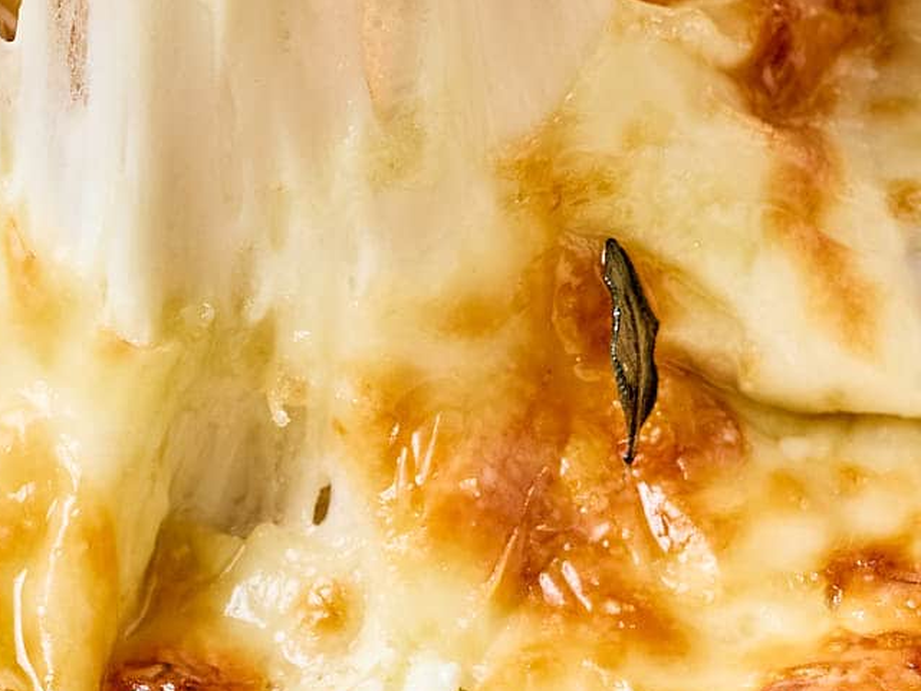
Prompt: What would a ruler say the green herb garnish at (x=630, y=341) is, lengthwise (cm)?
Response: 1.5 cm

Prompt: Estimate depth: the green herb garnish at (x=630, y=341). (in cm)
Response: 26.3 cm

